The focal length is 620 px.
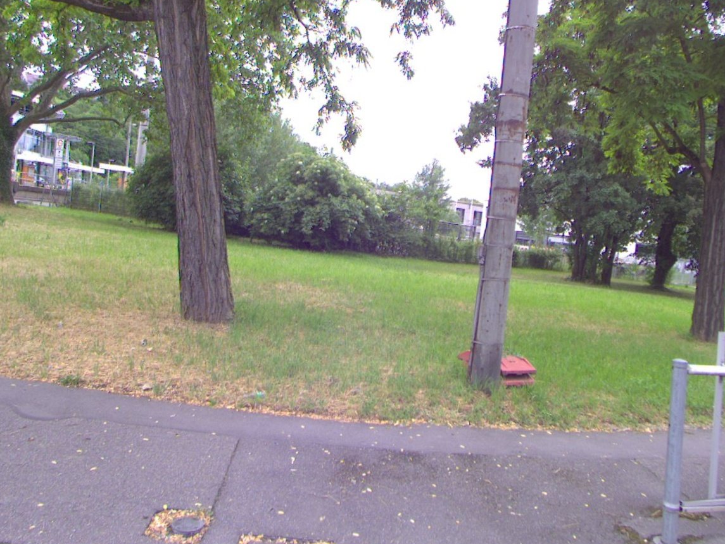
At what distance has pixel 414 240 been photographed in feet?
94.5

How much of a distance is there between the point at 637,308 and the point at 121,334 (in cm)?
1280

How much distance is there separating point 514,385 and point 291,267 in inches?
403

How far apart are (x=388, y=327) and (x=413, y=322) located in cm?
65

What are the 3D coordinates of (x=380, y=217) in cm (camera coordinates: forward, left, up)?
(2509, -75, 212)

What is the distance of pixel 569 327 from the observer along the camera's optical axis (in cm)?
1060

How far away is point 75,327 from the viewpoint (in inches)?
253

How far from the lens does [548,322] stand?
36.2 ft

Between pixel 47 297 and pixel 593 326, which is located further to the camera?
pixel 593 326

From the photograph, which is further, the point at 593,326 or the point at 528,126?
the point at 593,326

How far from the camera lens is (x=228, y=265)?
7246 mm

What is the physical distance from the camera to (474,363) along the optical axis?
576 cm

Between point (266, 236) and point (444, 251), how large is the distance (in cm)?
954

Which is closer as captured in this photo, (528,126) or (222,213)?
(528,126)

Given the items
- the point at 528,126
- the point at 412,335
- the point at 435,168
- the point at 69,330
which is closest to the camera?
the point at 528,126

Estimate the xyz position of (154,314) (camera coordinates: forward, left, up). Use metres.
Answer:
(7.40, 2.46, -0.48)

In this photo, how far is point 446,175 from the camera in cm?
7308

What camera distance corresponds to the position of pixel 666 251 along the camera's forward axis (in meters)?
32.2

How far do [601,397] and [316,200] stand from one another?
1887 centimetres

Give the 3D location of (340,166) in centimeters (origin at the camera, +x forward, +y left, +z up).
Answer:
(2511, 86, 410)

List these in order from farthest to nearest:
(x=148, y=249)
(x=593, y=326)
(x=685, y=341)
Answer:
(x=148, y=249), (x=593, y=326), (x=685, y=341)

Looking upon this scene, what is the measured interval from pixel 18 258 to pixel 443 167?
64806 mm

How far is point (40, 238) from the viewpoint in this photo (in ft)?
46.9
